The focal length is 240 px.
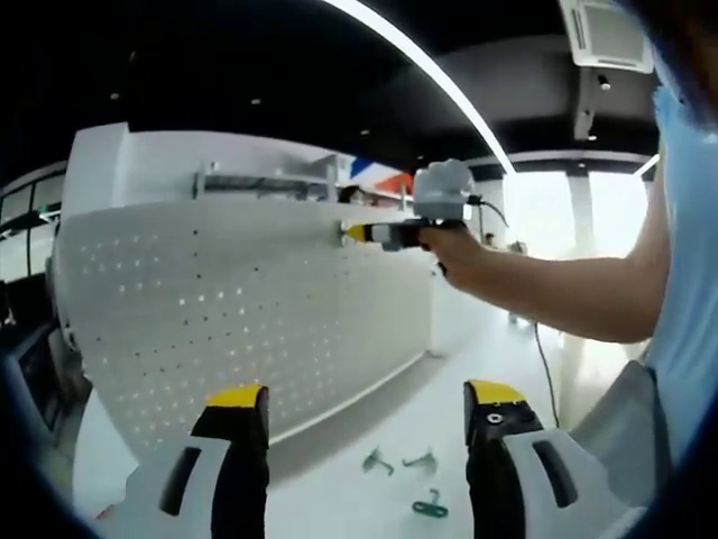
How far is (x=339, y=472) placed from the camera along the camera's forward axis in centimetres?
24.9

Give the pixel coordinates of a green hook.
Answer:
(427, 506)

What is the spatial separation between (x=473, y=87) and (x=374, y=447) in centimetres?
345.1

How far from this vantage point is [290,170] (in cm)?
282.4

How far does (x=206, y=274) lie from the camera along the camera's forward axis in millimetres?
239

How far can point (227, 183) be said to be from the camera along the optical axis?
6.575 feet

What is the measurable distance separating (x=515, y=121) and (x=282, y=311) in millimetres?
4320

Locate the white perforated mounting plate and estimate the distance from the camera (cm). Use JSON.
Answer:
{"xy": [241, 309], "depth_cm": 27.4}

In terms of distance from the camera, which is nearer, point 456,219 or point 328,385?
point 456,219

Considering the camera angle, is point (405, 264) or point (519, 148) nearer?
point (405, 264)

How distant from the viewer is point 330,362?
0.384 meters

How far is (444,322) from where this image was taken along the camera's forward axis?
0.844 meters

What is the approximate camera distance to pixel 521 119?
257.5 centimetres

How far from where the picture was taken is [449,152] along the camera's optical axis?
398.3 centimetres

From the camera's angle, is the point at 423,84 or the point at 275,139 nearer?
the point at 423,84

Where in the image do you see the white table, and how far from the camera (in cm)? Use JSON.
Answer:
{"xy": [449, 432], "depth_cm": 31.1}

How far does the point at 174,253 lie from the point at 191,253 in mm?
22

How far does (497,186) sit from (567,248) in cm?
211.0

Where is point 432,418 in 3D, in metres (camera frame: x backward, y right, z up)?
(-0.356, 0.123, -0.254)

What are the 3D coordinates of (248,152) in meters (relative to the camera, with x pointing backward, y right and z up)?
(-2.368, -1.382, 1.482)
